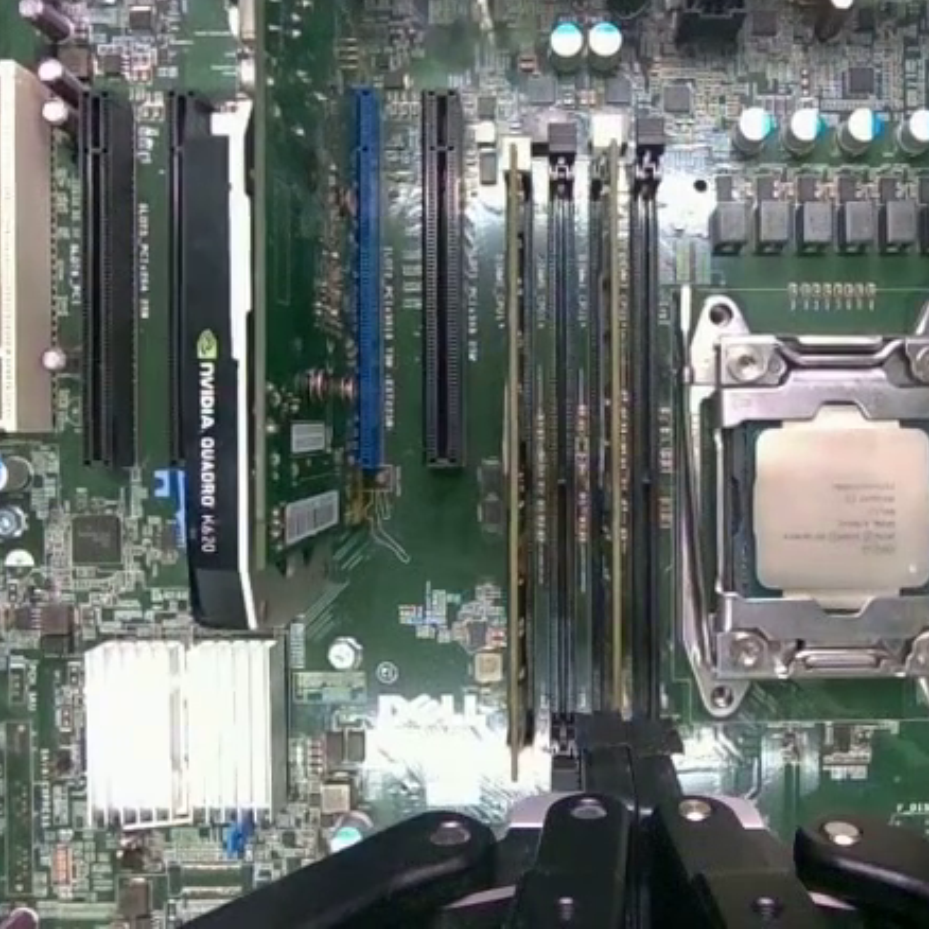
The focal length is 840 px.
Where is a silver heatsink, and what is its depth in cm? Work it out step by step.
Location: (185, 728)
Endpoints: (88, 732), (272, 732)
Size in pixels = 272 − 88 = 184 px
Real size ≈ 4.2 cm
Distance from the camera = focal length × real size ÷ size in pixels = 840 × 4.2 ÷ 184 = 19.2 cm
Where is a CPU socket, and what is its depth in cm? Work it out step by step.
Location: (838, 505)
Endpoints: (835, 338), (838, 678)
Size in pixels = √((838 − 835)² + (678 − 338)²) = 340 px
Real size ≈ 8.2 cm
Distance from the camera = focal length × real size ÷ size in pixels = 840 × 8.2 ÷ 340 = 20.3 cm
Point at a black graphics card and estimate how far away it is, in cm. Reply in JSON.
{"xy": [217, 376], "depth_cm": 13.7}
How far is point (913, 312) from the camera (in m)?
0.209
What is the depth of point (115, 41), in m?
0.206
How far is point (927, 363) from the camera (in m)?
0.203
